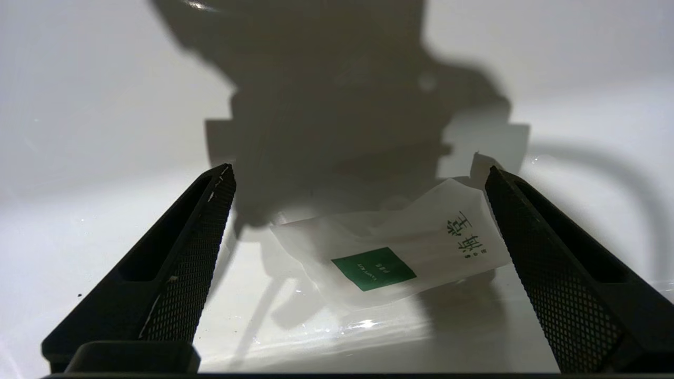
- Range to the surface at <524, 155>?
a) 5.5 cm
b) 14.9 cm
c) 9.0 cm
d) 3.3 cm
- b
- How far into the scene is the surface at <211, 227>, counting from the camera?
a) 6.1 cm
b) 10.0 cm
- b
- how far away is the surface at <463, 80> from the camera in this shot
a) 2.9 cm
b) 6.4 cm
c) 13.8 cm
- c
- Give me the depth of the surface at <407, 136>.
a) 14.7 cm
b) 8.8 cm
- a
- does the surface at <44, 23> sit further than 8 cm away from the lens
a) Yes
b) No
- a
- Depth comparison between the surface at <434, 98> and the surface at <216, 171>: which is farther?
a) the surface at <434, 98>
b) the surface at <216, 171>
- a
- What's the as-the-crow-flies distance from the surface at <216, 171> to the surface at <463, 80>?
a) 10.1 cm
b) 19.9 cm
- a
